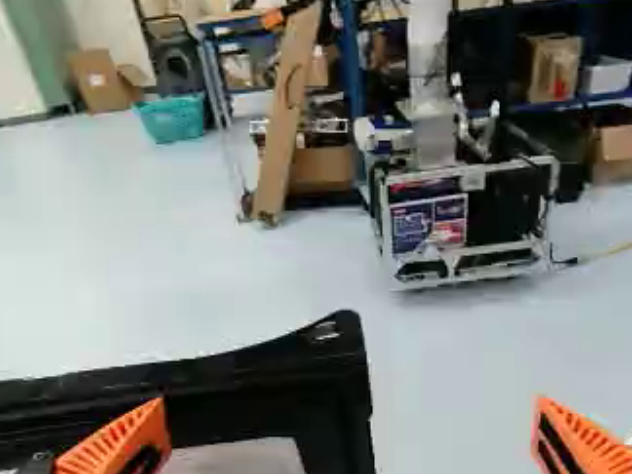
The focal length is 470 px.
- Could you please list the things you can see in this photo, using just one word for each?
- Floor, basket, shelves, boxes, cardboard, robot, gripper
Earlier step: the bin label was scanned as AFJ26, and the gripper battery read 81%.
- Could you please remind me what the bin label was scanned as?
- The bin label was scanned as AFJ26.
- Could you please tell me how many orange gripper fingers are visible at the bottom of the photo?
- There are two orange gripper fingers visible.
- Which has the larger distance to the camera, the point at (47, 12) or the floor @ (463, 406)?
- the point at (47, 12)
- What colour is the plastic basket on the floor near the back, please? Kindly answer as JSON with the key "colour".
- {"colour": "teal"}
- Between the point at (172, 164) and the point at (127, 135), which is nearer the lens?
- the point at (172, 164)
